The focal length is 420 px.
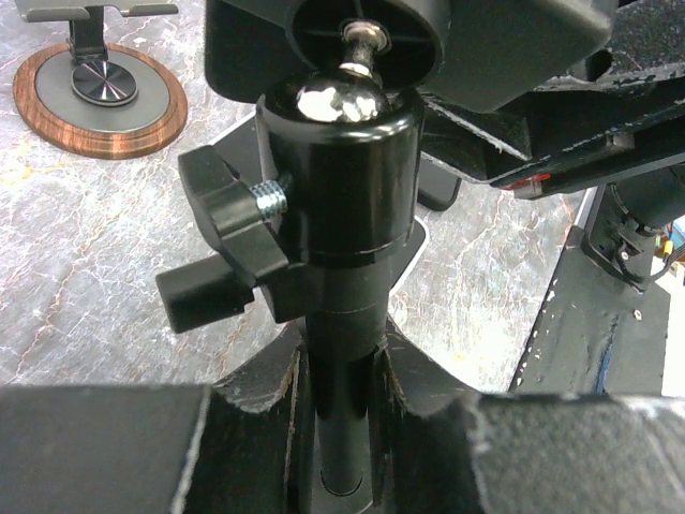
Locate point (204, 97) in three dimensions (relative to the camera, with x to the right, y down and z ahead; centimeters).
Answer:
(-9.7, -11.2, 29.5)

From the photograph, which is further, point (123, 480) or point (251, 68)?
point (251, 68)

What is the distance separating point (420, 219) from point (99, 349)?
22.1cm

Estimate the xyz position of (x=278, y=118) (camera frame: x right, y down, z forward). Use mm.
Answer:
(-10, -21, 64)

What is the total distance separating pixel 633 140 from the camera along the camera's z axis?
0.417 ft

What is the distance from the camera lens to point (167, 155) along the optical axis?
0.858 ft

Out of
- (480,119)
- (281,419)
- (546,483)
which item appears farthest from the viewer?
(480,119)

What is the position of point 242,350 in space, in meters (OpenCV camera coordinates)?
(-0.052, 0.049, 0.222)

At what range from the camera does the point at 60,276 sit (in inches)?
8.14

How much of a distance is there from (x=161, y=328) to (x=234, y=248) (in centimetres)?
16.8

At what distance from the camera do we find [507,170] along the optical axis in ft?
0.494

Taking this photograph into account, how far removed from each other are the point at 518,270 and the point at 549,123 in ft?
0.704

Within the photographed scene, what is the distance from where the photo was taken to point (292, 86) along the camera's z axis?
0.067 metres

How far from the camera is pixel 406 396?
7.1cm

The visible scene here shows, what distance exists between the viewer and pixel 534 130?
0.139 m

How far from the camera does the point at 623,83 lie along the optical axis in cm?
10.1

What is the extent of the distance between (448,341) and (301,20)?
0.763 feet

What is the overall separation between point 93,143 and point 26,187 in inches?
1.64

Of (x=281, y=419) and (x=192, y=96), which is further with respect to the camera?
(x=192, y=96)

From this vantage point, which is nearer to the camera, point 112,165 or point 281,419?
point 281,419

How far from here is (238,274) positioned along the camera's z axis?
0.068m

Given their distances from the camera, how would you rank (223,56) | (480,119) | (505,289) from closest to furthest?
(223,56) → (480,119) → (505,289)

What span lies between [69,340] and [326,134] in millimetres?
191
